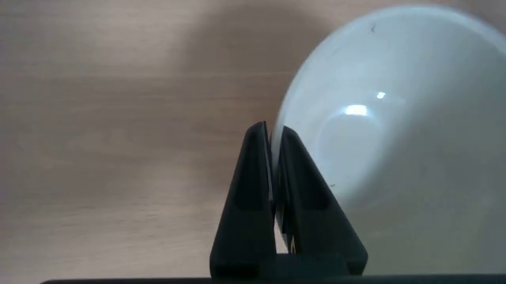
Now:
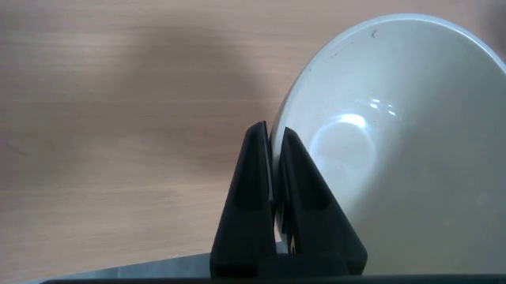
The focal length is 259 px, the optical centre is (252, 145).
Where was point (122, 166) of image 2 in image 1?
[79, 181]
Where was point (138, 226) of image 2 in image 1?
[107, 269]
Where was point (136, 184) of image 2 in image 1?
[101, 209]
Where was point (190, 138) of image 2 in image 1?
[179, 136]
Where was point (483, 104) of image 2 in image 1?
out of view
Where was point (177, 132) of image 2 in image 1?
[160, 127]
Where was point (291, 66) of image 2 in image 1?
[333, 20]
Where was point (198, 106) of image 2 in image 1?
[190, 87]
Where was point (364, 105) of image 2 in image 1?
moved
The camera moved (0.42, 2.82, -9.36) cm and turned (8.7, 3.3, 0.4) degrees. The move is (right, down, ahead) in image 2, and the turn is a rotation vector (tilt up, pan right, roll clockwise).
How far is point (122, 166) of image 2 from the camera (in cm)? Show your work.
Same point in image 1: (79, 181)
Lens distortion: small
Without the rotation = (79, 181) rotated by (-8.7, -3.3, -0.4) degrees = (50, 226)
Disparity in x = 50 - 122 = -72 px
Pixels from centre = 50 - 252 = -202 px
Depth = (focal length * move right - pixels from centre * move ahead) / disparity = (259 * 0.42 - (-202) * (-9.36)) / (-72) = (108.78 - 1890.72) / (-72) = -1781.94 / (-72) = 24.7 cm
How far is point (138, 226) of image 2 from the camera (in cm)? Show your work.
Same point in image 1: (107, 269)
Lens distortion: small
Without the rotation = (107, 269) rotated by (-8.7, -3.3, -0.4) degrees = (73, 329)
Disparity in y = 329 - 226 = 103 px
Pixels from centre = 329 - 145 = 184 px
Depth = (focal length * move down - pixels from centre * move ahead) / disparity = (259 * 2.82 - 184 * (-9.36)) / 103 = (730.38 - (-1722.24)) / 103 = 2452.62 / 103 = 23.8 cm
